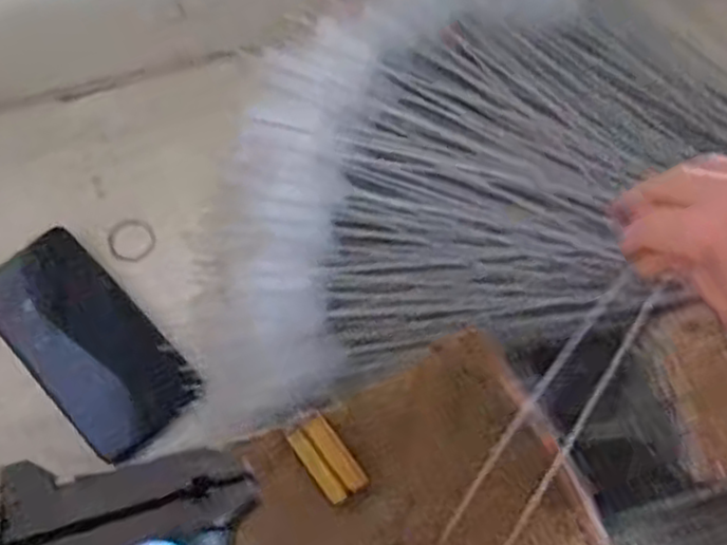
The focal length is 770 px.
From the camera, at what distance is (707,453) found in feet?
1.419

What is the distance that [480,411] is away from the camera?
43.1 centimetres

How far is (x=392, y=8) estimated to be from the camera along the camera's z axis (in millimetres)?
518

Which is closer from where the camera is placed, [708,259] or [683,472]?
[708,259]

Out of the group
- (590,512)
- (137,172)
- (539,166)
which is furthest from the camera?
(137,172)

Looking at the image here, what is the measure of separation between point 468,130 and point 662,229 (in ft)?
0.589

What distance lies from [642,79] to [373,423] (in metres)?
0.323

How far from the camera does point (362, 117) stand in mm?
487

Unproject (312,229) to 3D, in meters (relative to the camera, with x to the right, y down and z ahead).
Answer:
(-0.030, -0.025, 0.453)

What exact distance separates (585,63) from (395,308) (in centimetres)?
23.9

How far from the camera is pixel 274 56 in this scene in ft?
1.582

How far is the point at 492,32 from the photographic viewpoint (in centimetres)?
54.1

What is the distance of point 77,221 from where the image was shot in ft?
1.799

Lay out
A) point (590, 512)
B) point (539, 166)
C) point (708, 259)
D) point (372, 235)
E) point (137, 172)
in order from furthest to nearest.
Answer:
point (137, 172) > point (539, 166) > point (372, 235) > point (590, 512) > point (708, 259)

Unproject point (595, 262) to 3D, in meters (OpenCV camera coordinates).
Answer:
(0.144, -0.006, 0.480)

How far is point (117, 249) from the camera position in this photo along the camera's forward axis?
53.8 centimetres

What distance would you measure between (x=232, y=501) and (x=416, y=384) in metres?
0.150

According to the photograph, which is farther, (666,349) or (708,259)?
(666,349)

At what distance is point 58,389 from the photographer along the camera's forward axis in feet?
1.612

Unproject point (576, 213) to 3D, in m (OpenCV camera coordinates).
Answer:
(0.137, -0.038, 0.498)

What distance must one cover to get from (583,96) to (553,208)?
0.329ft

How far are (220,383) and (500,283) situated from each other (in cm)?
18.3

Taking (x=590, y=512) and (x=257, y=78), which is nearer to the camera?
(x=590, y=512)
